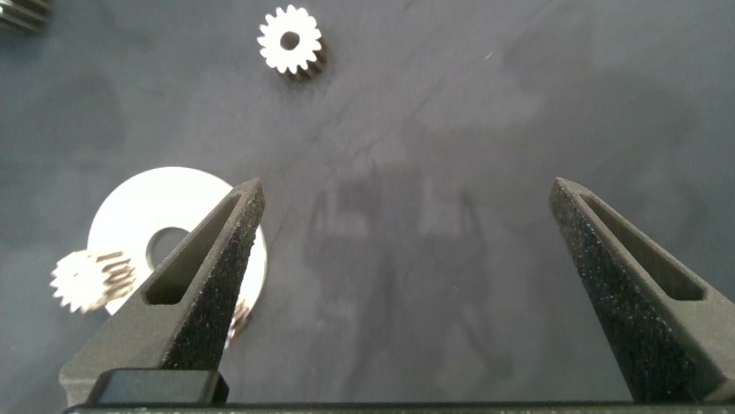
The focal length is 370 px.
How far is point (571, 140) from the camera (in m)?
0.267
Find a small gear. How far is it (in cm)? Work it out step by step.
Pixel: (292, 41)
Edge pixels: (262, 54), (320, 35)
Size in the image = sqrt((320 - 262)^2 + (54 - 35)^2) = 61 px
Real size: about 4.1 cm
Depth = focal length * real size / size in the image = 370 * 4.1 / 61 = 24.9 cm
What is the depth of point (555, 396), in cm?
28.0
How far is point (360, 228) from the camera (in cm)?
28.1
